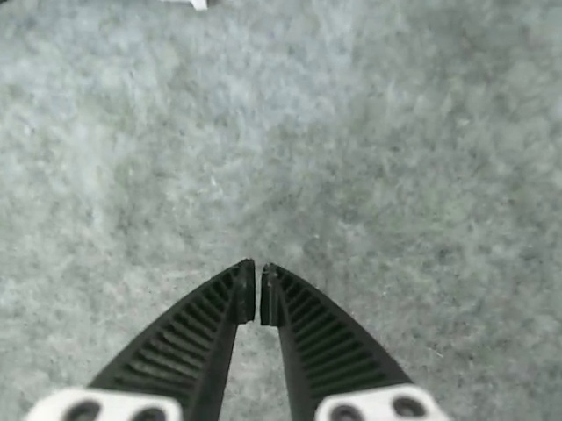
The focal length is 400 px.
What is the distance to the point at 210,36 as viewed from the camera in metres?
0.123

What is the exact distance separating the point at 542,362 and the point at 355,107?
0.108 meters

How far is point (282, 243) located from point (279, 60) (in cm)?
5.8

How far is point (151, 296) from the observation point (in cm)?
13.3

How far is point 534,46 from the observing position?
0.405 feet

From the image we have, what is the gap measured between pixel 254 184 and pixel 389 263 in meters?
0.052

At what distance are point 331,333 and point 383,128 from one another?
0.217ft

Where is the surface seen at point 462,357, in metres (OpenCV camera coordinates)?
(0.063, 0.051, 0.136)

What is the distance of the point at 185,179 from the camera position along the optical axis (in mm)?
128

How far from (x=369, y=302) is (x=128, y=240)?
0.082 m

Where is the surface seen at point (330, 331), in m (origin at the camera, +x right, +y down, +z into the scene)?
(0.013, 0.030, 0.097)

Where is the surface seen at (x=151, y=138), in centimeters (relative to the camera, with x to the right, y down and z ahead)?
(-4.0, -2.2, 12.7)

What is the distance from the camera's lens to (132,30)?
0.123 metres

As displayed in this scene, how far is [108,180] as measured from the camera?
0.422ft

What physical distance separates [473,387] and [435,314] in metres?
0.030

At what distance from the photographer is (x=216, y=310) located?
10.3 cm

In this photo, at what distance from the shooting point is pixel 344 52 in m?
0.124

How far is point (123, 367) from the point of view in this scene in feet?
0.274
